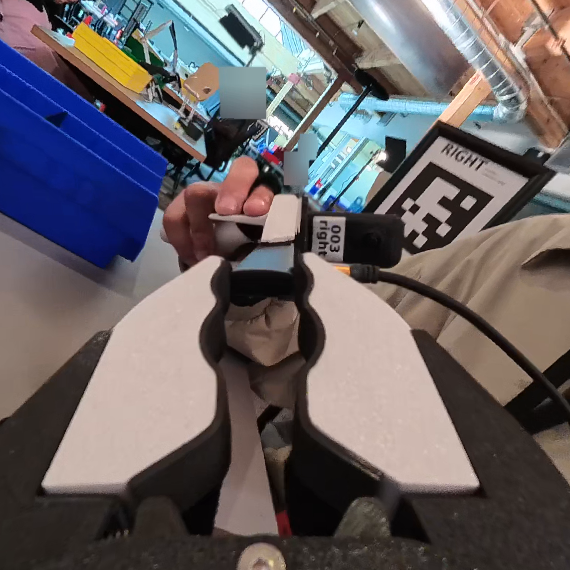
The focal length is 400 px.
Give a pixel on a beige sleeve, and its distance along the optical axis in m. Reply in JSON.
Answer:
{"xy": [514, 304], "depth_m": 0.436}

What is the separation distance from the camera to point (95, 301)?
0.363 meters

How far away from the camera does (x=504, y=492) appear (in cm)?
6.3

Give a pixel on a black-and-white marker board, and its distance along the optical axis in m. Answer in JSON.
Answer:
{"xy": [457, 206], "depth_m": 0.700}

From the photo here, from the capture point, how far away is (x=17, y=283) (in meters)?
0.308

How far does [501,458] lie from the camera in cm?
6.7

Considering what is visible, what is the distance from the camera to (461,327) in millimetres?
423

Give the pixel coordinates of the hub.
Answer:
(263, 261)

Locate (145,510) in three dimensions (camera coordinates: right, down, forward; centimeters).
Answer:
(-2.0, 3.3, 5.7)

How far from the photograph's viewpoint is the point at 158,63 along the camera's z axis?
2.809 metres

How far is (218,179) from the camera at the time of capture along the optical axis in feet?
14.344

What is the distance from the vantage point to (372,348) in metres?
0.089
